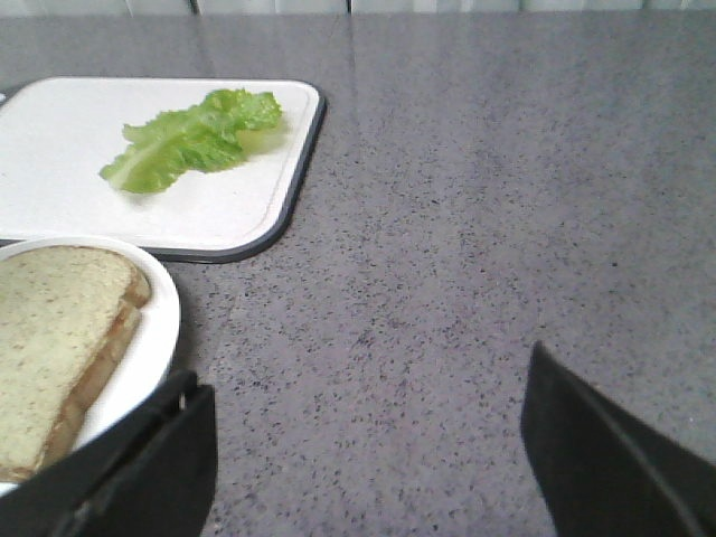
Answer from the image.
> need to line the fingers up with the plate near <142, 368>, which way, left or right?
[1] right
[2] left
[2] left
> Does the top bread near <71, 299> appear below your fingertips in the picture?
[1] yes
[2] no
[2] no
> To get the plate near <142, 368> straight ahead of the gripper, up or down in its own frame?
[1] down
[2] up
[1] down
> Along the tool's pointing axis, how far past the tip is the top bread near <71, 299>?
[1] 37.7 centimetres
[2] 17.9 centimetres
[2] 17.9 centimetres
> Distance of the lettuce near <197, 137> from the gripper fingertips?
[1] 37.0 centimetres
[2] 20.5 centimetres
[1] 37.0 centimetres
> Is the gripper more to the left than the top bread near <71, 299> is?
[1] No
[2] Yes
[1] No
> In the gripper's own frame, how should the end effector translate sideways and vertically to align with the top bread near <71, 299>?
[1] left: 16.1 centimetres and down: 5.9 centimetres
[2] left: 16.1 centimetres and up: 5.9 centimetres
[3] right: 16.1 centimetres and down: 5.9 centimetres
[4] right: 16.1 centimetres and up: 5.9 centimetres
[1] left: 16.1 centimetres and down: 5.9 centimetres
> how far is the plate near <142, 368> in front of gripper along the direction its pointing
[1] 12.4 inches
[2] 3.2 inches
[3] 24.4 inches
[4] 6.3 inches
[4] 6.3 inches
